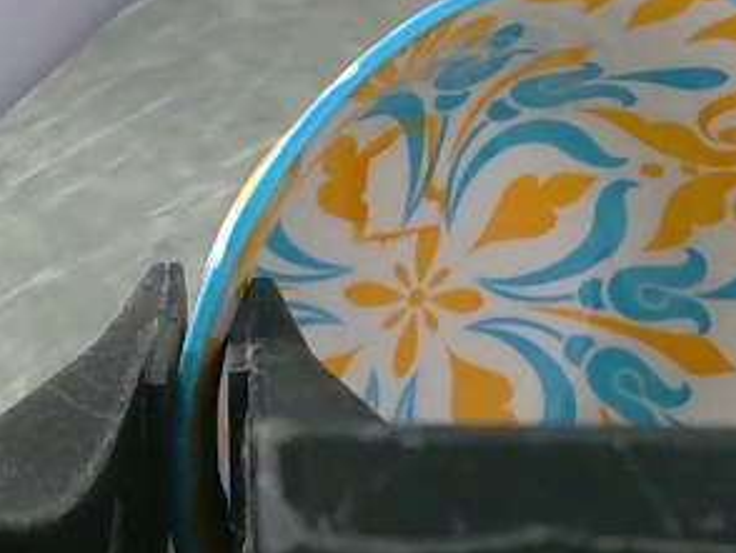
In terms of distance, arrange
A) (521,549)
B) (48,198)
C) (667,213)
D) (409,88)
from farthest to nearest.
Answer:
(48,198) → (667,213) → (409,88) → (521,549)

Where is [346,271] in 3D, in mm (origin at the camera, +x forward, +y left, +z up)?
(172, 4, 1)

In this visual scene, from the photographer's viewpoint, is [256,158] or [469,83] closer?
[469,83]

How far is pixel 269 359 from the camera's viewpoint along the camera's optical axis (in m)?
0.105

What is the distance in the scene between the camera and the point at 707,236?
19.6cm

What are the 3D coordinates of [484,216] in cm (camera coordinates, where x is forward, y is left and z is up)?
(18.6, -2.1, 1.1)

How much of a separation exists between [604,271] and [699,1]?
57 mm

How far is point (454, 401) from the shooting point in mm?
190

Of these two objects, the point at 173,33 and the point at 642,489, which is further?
the point at 173,33

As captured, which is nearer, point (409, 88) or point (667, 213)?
point (409, 88)

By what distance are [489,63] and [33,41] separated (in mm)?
667

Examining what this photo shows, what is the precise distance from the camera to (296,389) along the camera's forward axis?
3.81 inches

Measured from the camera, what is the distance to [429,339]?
186 mm

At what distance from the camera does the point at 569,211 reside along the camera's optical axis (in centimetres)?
19.2

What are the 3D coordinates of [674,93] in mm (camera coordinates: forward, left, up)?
(181, -55, 33)

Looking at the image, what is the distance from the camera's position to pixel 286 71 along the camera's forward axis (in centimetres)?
62.9

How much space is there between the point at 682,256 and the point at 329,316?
0.073 meters

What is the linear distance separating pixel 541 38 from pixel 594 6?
0.033 feet

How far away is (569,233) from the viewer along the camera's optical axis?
19.4cm

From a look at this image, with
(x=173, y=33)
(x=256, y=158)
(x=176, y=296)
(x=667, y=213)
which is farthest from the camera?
(x=173, y=33)

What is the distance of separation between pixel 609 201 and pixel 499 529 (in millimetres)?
166

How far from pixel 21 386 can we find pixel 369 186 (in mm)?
460

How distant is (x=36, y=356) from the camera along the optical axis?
58.2 centimetres
